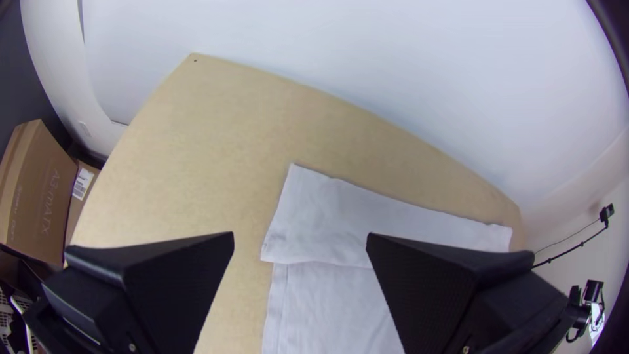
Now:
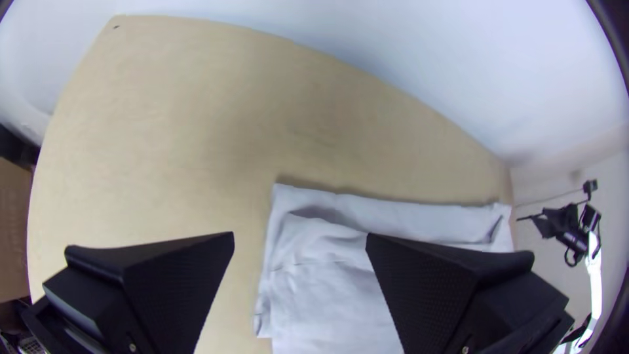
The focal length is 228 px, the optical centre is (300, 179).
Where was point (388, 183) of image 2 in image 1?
[376, 185]
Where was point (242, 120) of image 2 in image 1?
[277, 131]
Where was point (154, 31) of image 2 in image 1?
[225, 72]
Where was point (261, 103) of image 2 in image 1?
[290, 124]
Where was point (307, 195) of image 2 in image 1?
[313, 178]
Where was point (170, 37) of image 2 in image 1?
[235, 77]
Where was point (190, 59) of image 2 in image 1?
[248, 92]
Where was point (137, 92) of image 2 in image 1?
[214, 104]
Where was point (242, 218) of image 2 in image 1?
[268, 182]
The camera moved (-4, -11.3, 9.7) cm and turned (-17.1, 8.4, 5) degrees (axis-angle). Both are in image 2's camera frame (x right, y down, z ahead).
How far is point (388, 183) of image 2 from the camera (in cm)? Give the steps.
Match in image 1: (376, 185)
Lens distortion: small
Corrected for the turn = (376, 185) rotated by (17.1, -8.4, -5) degrees = (340, 111)
Disparity in y = 111 - 183 = -72 px
Pixels from centre = 111 - 179 = -68 px
Depth = (focal length · move down - pixels from centre · move ahead) / disparity = (228 · (-11.3) - (-68) · 9.7) / (-72) = (-2576.4 - (-659.6)) / (-72) = -1916.8 / (-72) = 26.6 cm
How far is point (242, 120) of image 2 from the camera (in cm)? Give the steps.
Match in image 1: (277, 131)
Lens distortion: small
Corrected for the turn = (277, 131) rotated by (17.1, -8.4, -5) degrees = (229, 54)
Disparity in y = 54 - 120 = -66 px
Pixels from centre = 54 - 179 = -125 px
Depth = (focal length · move down - pixels from centre · move ahead) / disparity = (228 · (-11.3) - (-125) · 9.7) / (-66) = (-2576.4 - (-1212.5)) / (-66) = -1363.9 / (-66) = 20.7 cm
